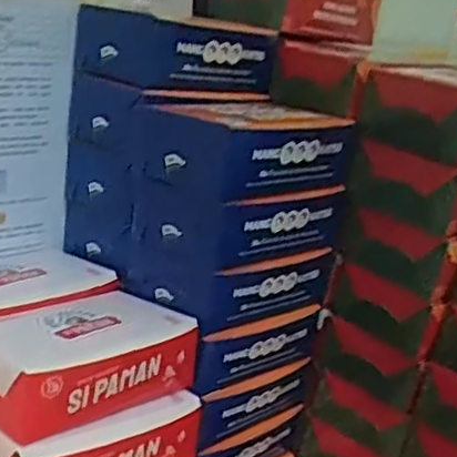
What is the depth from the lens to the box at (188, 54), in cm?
73.2
